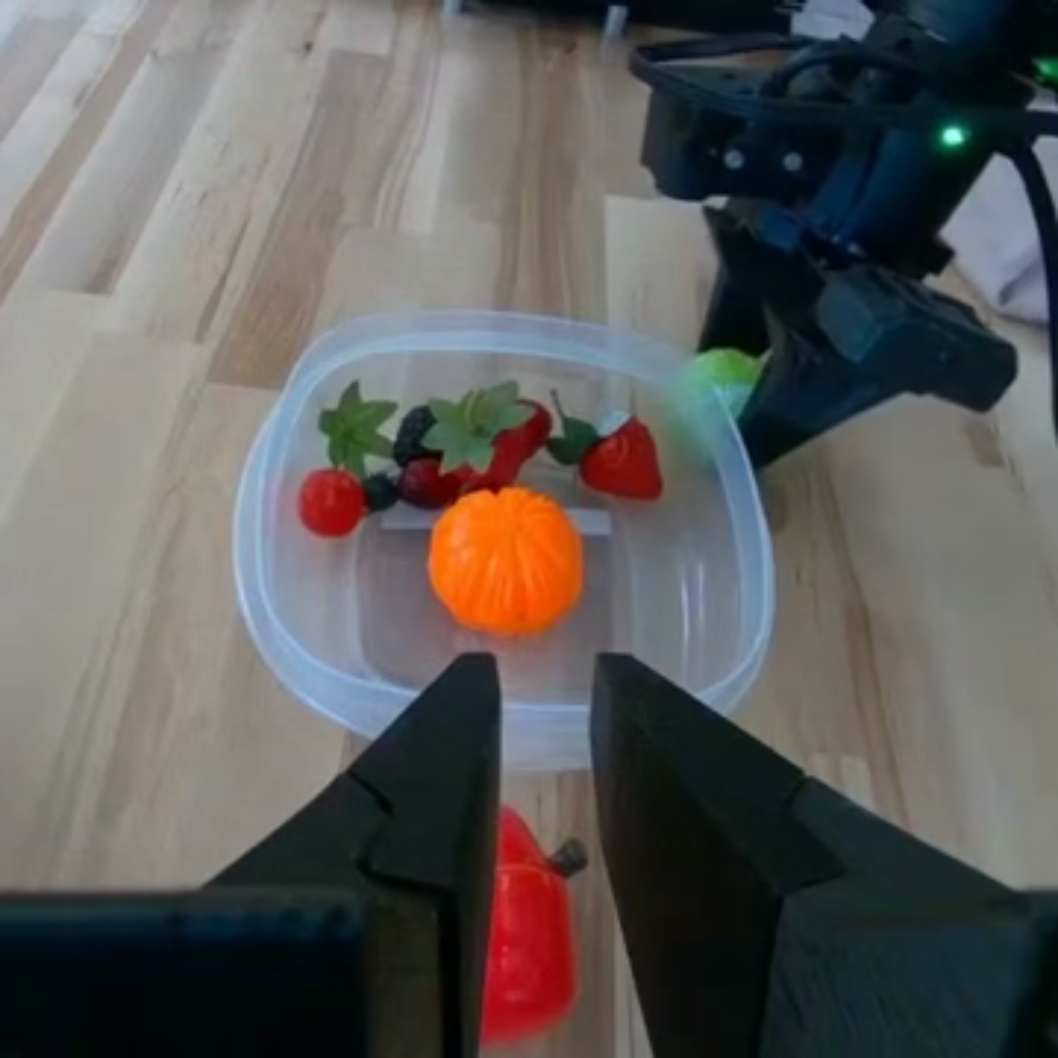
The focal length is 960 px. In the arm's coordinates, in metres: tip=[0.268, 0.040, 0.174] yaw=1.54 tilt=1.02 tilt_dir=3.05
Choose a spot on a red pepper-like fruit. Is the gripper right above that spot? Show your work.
Red pepper-like fruit: at (530, 938)
Where the gripper would land: (446, 1042)
Gap right in the picture: about 0.018 m
Gap up in the picture: about 0.017 m
Picture right, in the arm's axes = (cos(yaw), sin(yaw)) = (cos(1.54), sin(1.54)) = (0.031, 1.000)
Picture up, in the arm's axes = (-sin(yaw), cos(yaw)) = (-1.000, 0.031)
Move = gap right * picture right + gap up * picture up = 0.018 * (0.031, 1.000) + 0.017 * (-1.000, 0.031) = (-0.016, 0.019) m
Target = tip + move = (0.268, 0.040) + (-0.016, 0.019) = (0.252, 0.059) m
Distance to move = sqrt((-0.016)^2 + 0.019^2) = 0.025 m
Lined up (within 0.02 m)? 0.025 >= 0.02, so no
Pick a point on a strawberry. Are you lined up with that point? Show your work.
Strawberry: at (615, 456)
Where the gripper would land: (446, 1042)
Gap right in the picture: about 0.058 m
Gap up in the picture: about 0.193 m
Picture right, in the arm's axes = (cos(yaw), sin(yaw)) = (cos(1.54), sin(1.54)) = (0.031, 1.000)
Picture up, in the arm's axes = (-sin(yaw), cos(yaw)) = (-1.000, 0.031)
Move = gap right * picture right + gap up * picture up = 0.058 * (0.031, 1.000) + 0.193 * (-1.000, 0.031) = (-0.191, 0.064) m
Target = tip + move = (0.268, 0.040) + (-0.191, 0.064) = (0.077, 0.104) m
Distance to move = sqrt((-0.191)^2 + 0.064^2) = 0.201 m
Lined up (within 0.02 m)? 0.201 >= 0.02, so no
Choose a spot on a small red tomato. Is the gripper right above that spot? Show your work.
Small red tomato: at (333, 489)
Where the gripper would land: (446, 1042)
Gap right in the picture: about -0.045 m
Gap up in the picture: about 0.174 m
Picture right, in the arm's axes = (cos(yaw), sin(yaw)) = (cos(1.54), sin(1.54)) = (0.031, 1.000)
Picture up, in the arm's axes = (-sin(yaw), cos(yaw)) = (-1.000, 0.031)
Move = gap right * picture right + gap up * picture up = -0.045 * (0.031, 1.000) + 0.174 * (-1.000, 0.031) = (-0.175, -0.040) m
Target = tip + move = (0.268, 0.040) + (-0.175, -0.040) = (0.093, 0.000) m
Distance to move = sqrt((-0.175)^2 + (-0.040)^2) = 0.180 m
Lined up (within 0.02 m)? 0.180 >= 0.02, so no
